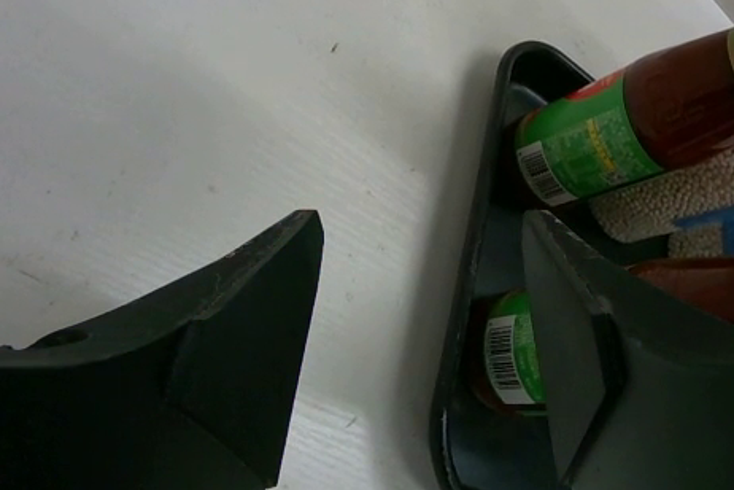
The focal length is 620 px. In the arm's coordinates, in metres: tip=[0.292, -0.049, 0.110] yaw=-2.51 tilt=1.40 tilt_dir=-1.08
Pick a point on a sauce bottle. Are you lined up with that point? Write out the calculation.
Sauce bottle: at (693, 97)
Where the gripper would land if lowered vertically: (243, 300)
Offset right in the image ~ 0.124 m
Offset up in the image ~ 0.078 m
Image right, in the arm's axes = (cos(yaw), sin(yaw)) = (cos(-2.51), sin(-2.51)) = (-0.807, -0.590)
Image up, in the arm's axes = (-sin(yaw), cos(yaw)) = (0.590, -0.807)
Move = offset right * image right + offset up * image up = 0.124 * (-0.807, -0.590) + 0.078 * (0.590, -0.807) = (-0.054, -0.136) m
Goal = tip + move = (0.292, -0.049) + (-0.054, -0.136) = (0.238, -0.185) m
Length of the move = sqrt((-0.054)**2 + (-0.136)**2) = 0.146 m
Lined up (within 0.02 m)? 0.146 >= 0.02, so no
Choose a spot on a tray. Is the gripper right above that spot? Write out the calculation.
Tray: at (491, 457)
Where the gripper would land if lowered vertically: (243, 300)
Offset right in the image ~ 0.118 m
Offset up in the image ~ -0.049 m
Image right, in the arm's axes = (cos(yaw), sin(yaw)) = (cos(-2.51), sin(-2.51)) = (-0.807, -0.590)
Image up, in the arm's axes = (-sin(yaw), cos(yaw)) = (0.590, -0.807)
Move = offset right * image right + offset up * image up = 0.118 * (-0.807, -0.590) + (-0.049) * (0.590, -0.807) = (-0.124, -0.030) m
Goal = tip + move = (0.292, -0.049) + (-0.124, -0.030) = (0.168, -0.079) m
Length of the move = sqrt((-0.124)**2 + (-0.030)**2) = 0.128 m
Lined up (within 0.02 m)? 0.128 >= 0.02, so no
